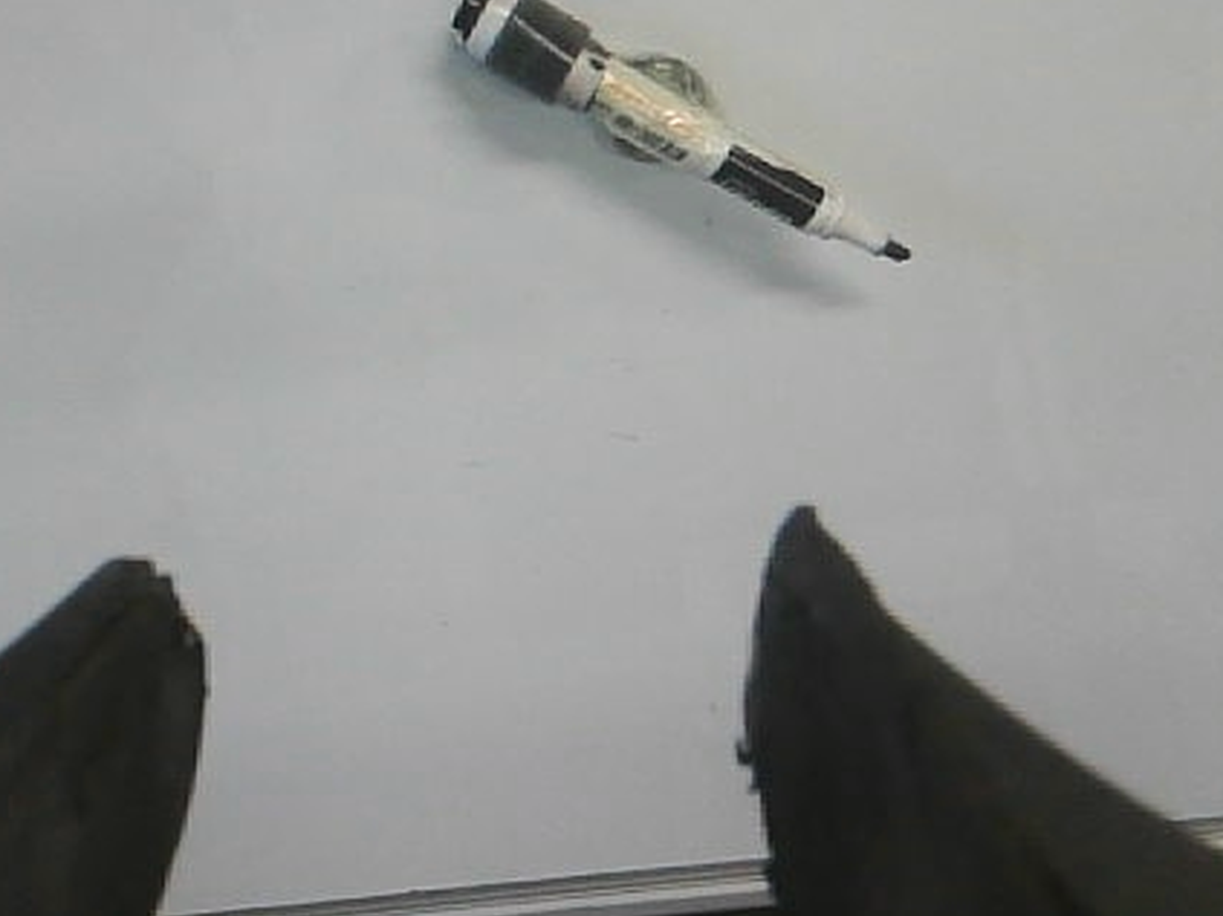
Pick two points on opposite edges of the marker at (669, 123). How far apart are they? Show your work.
Real span ≈ 13.6 cm
Opposite edges: (464, 3), (900, 259)
Span in the image = sqrt((900 - 464)^2 + (259 - 3)^2) = 506 px
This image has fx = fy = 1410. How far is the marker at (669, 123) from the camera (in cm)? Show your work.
Depth = focal length * real span / span in the image = 1410 * 13.6 / 506 = 37.9 cm
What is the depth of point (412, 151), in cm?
40.1
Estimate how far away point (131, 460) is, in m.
0.432
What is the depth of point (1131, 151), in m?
0.399
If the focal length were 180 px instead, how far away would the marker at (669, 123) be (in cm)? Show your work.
Depth = focal length * real span / span in the image = 180 * 13.6 / 506 = 4.8 cm
